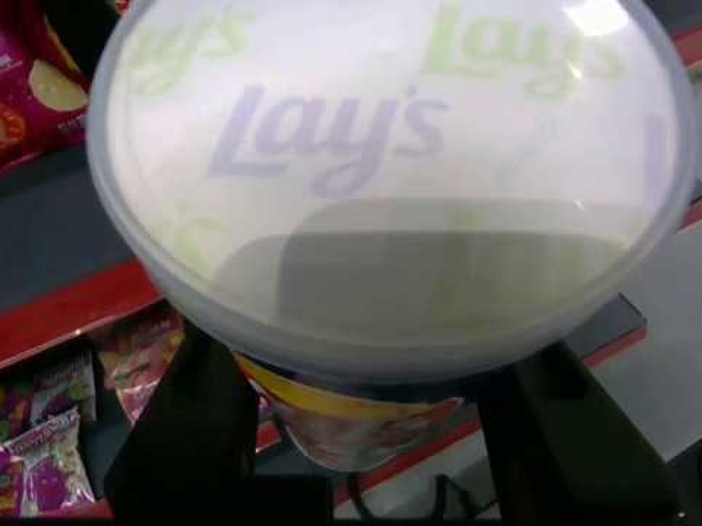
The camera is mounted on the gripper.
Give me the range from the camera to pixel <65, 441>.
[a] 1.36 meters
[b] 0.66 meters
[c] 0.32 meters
b
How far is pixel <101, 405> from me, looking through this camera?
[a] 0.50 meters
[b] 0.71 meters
b
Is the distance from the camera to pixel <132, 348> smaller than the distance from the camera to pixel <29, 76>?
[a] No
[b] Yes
a
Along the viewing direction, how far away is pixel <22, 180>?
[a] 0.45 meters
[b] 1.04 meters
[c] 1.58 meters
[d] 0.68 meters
a
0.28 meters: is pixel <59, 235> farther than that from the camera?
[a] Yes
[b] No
a
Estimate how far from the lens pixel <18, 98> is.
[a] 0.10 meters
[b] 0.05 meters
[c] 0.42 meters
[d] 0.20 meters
c
